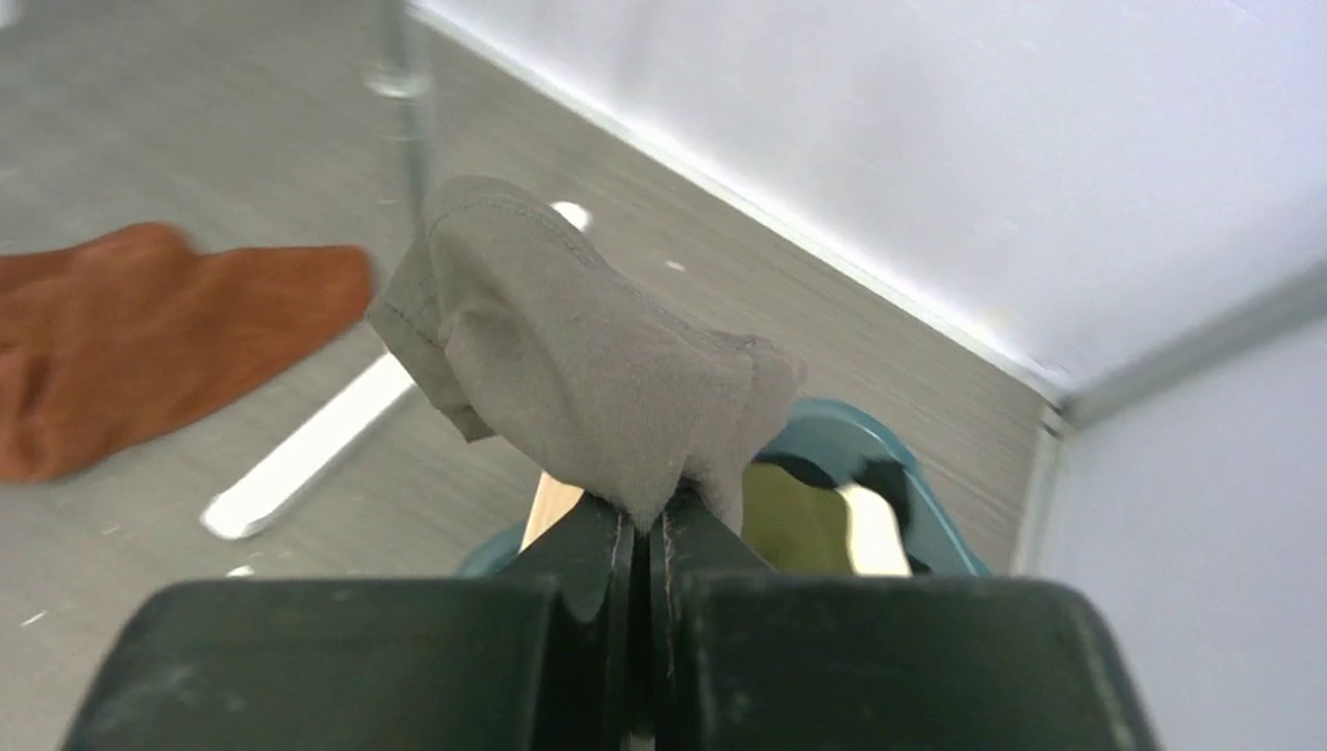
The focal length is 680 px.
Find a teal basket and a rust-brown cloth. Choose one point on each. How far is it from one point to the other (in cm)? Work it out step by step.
Teal basket: at (836, 437), depth ~ 51.4 cm
Rust-brown cloth: at (149, 327), depth ~ 44.0 cm
Offset across the image ~ 47.6 cm
Depth offset = 51.4 - 44.0 = 7.4 cm
Total distance = sqrt(offset across the image**2 + depth offset**2) = sqrt(47.6**2 + 7.4**2) = 48.2 cm
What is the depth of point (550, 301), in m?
0.126
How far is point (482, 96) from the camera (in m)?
0.674
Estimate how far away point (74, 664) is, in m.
0.393
